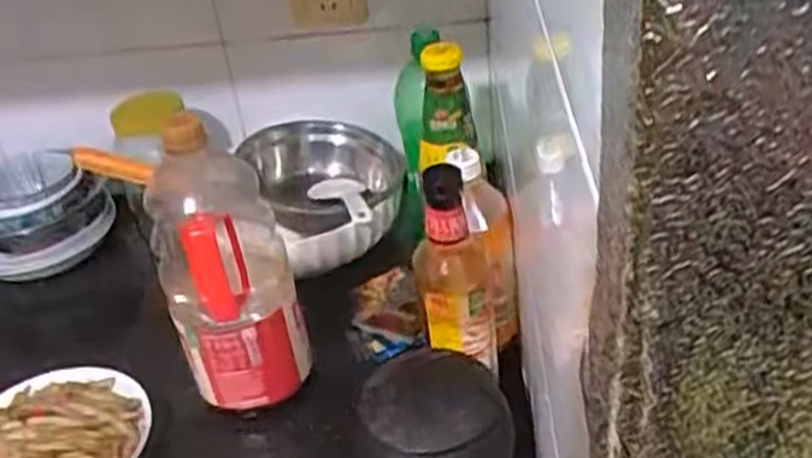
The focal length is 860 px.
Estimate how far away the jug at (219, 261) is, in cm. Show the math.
Endpoints: (178, 113), (264, 407)
Physical span ~ 28.0 cm
Apparent span = sqrt((264 - 178)**2 + (407 - 113)**2) = 306 px
Depth = focal length * physical span / apparent span = 860 * 28.0 / 306 = 78.7 cm
